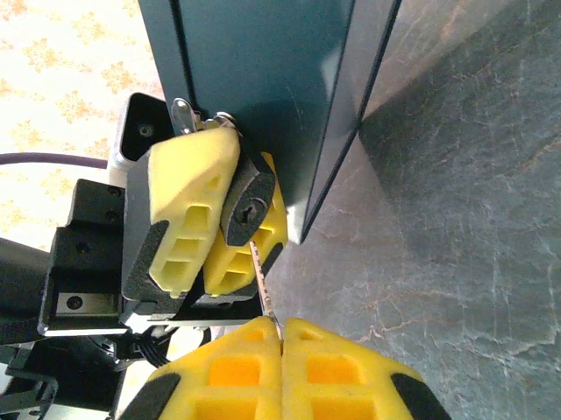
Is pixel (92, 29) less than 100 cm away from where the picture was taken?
Yep.
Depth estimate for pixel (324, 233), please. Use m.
The depth is 0.297 m.
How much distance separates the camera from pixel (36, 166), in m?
Around 0.601 m.
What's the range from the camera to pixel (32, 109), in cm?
The camera is 59.2 cm from pixel (32, 109).
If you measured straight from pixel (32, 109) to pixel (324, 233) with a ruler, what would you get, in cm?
Best guess: 59.0 cm.
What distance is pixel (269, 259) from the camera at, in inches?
Somewhere near 5.7 in.
